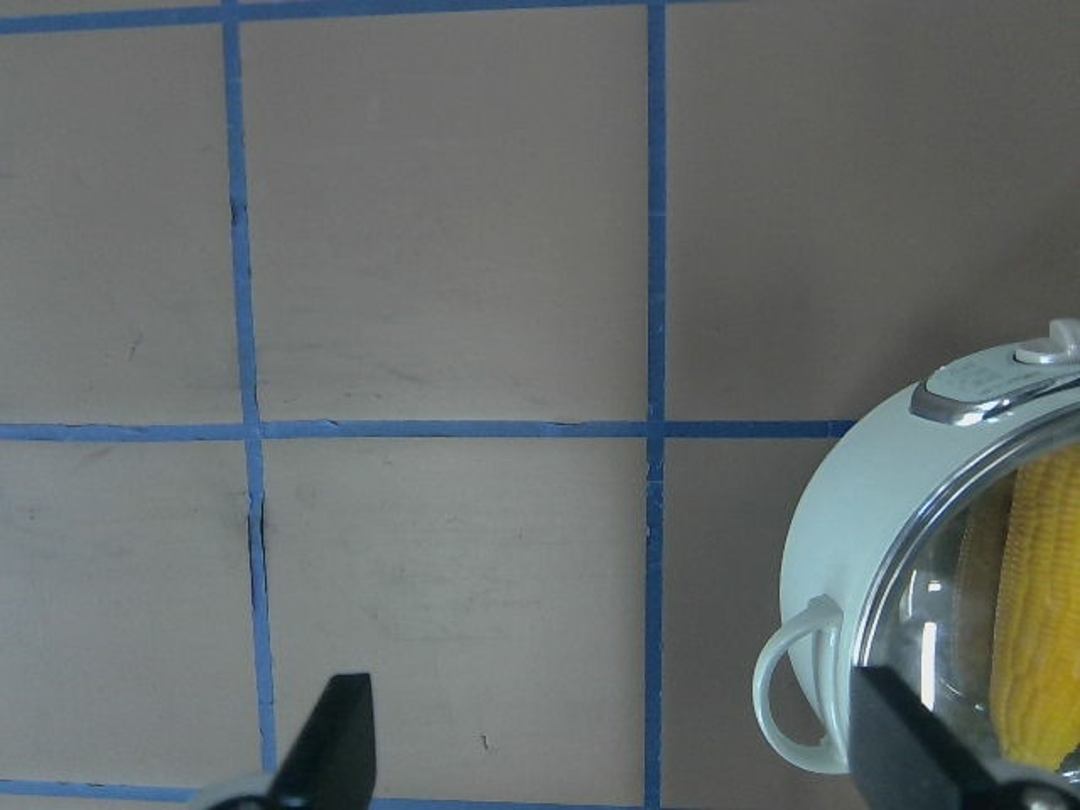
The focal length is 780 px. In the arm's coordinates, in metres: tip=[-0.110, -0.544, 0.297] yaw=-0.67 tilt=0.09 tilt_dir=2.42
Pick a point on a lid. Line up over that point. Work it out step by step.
Lid: pixel (972, 608)
Where the gripper would land: (609, 455)
Gap right in the image: about 0.186 m
Gap up in the image: about -0.070 m
Image right, in the arm's axes = (cos(yaw), sin(yaw)) = (cos(-0.67), sin(-0.67)) = (0.784, -0.621)
Image up, in the arm's axes = (-sin(yaw), cos(yaw)) = (0.621, 0.784)
Move = gap right * image right + gap up * image up = 0.186 * (0.784, -0.621) + (-0.070) * (0.621, 0.784) = (0.102, -0.170) m
New position = tip + move = (-0.110, -0.544) + (0.102, -0.170) = (-0.008, -0.714) m
Length of the move = sqrt(0.102^2 + (-0.170)^2) = 0.198 m
Lined up before the move (within 0.02 m)? 0.198 >= 0.02, so no
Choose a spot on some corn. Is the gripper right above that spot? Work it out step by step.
Corn: pixel (1036, 623)
Where the gripper would land: (609, 455)
Gap right in the image: about 0.197 m
Gap up in the image: about -0.063 m
Image right, in the arm's axes = (cos(yaw), sin(yaw)) = (cos(-0.67), sin(-0.67)) = (0.784, -0.621)
Image up, in the arm's axes = (-sin(yaw), cos(yaw)) = (0.621, 0.784)
Move = gap right * image right + gap up * image up = 0.197 * (0.784, -0.621) + (-0.063) * (0.621, 0.784) = (0.115, -0.172) m
New position = tip + move = (-0.110, -0.544) + (0.115, -0.172) = (0.005, -0.716) m
Length of the move = sqrt(0.115^2 + (-0.172)^2) = 0.207 m
Lined up (within 0.02 m)? 0.207 >= 0.02, so no
